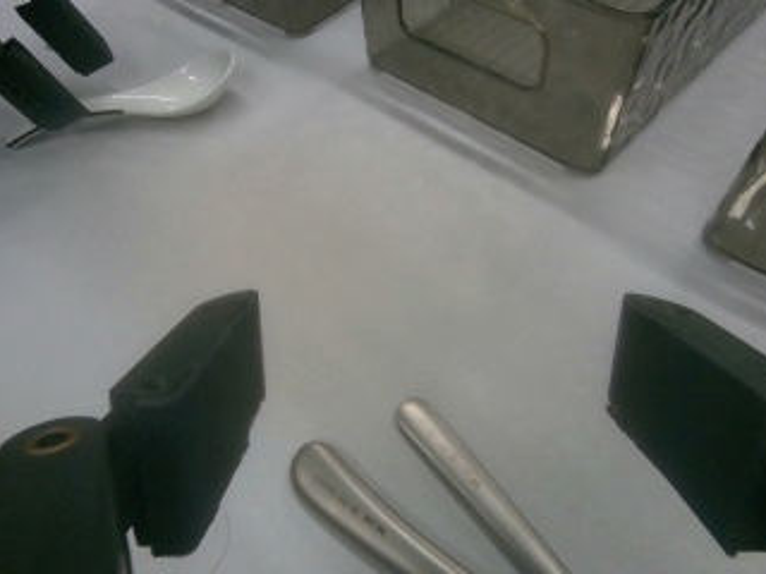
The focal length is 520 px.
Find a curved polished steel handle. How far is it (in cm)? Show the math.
Position in the image: (338, 496)
Edges: (357, 541), (389, 506)
Size in the image = sqrt((389 - 357)^2 + (541 - 506)^2) = 47 px
Real size ≈ 1.4 cm
Depth = focal length * real size / size in the image = 520 * 1.4 / 47 = 15.5 cm
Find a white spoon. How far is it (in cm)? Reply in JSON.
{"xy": [180, 94], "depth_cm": 29.7}
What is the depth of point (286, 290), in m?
0.22
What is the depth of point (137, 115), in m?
0.29
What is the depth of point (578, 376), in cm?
18.7
